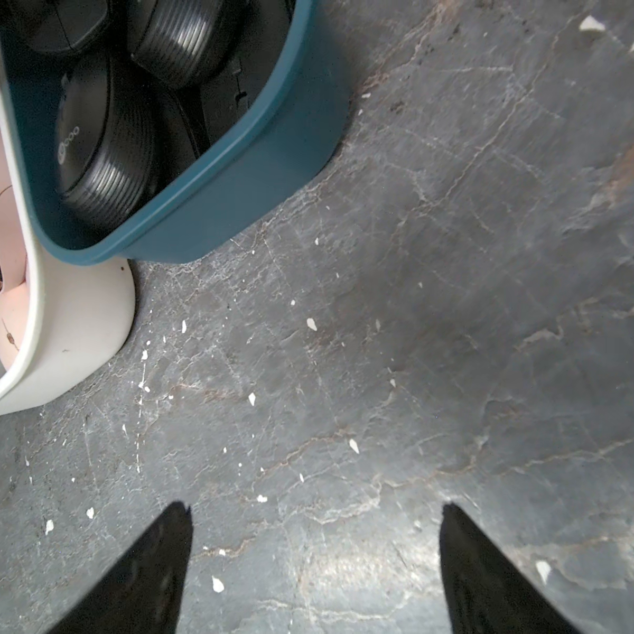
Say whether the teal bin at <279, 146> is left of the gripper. yes
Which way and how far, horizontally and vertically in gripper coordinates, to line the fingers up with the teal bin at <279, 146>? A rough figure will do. left by 0.02 metres; up by 0.08 metres
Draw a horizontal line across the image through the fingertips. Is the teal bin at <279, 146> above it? yes
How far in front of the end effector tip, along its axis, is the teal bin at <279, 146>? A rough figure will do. 0.08 metres
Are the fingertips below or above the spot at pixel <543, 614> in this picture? above
